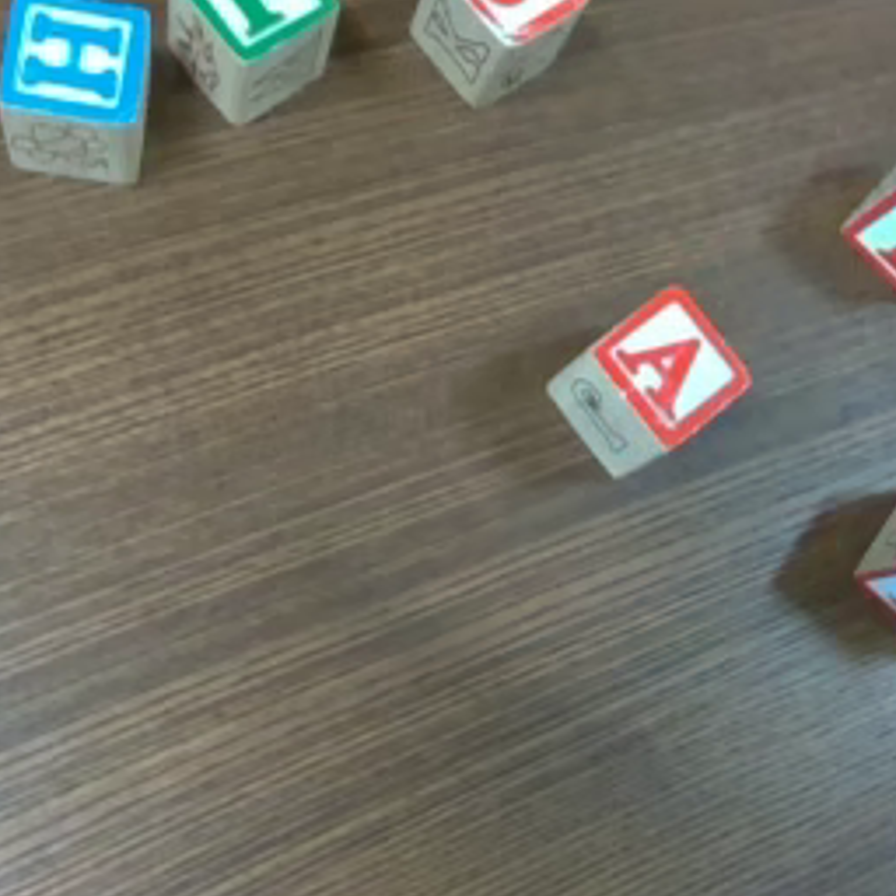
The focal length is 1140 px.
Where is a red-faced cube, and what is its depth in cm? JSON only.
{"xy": [656, 379], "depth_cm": 25.4}
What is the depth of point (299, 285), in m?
0.28
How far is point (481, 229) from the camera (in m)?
0.29
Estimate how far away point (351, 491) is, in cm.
26.5
